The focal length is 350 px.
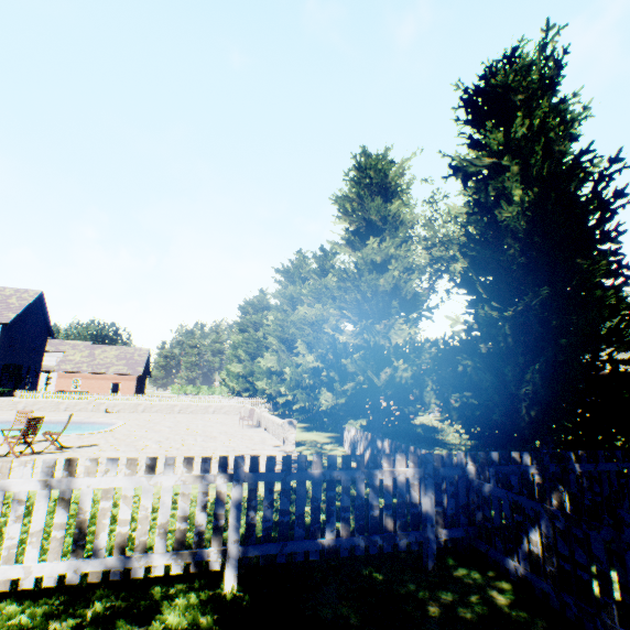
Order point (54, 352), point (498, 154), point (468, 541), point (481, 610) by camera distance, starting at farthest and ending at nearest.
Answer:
1. point (54, 352)
2. point (498, 154)
3. point (468, 541)
4. point (481, 610)

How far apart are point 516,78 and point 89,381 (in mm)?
57168

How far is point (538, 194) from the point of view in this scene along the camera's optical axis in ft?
26.6

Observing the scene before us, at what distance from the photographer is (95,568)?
3.76 meters

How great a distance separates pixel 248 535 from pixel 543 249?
8.63m

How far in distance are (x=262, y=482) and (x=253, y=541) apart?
184 inches

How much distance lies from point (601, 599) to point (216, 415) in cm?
2540

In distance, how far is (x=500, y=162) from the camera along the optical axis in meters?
9.21

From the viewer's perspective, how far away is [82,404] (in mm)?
24821

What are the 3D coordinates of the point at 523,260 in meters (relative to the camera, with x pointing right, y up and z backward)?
(5.17, 1.36, -8.79)

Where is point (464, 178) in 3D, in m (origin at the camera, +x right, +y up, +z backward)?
(4.34, 3.96, -10.24)

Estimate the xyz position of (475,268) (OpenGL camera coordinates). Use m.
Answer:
(4.25, 1.25, -9.39)

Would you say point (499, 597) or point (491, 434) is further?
point (491, 434)

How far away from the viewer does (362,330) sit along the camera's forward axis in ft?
46.7

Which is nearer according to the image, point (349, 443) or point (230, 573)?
point (230, 573)

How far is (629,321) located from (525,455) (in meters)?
4.69

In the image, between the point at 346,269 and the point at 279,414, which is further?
the point at 279,414

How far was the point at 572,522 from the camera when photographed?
373cm

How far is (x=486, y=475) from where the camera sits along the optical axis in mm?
5074

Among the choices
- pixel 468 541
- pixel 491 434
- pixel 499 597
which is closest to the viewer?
pixel 499 597

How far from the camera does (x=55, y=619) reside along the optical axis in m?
3.49

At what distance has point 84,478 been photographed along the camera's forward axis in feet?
12.7

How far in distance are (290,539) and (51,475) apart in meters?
3.40
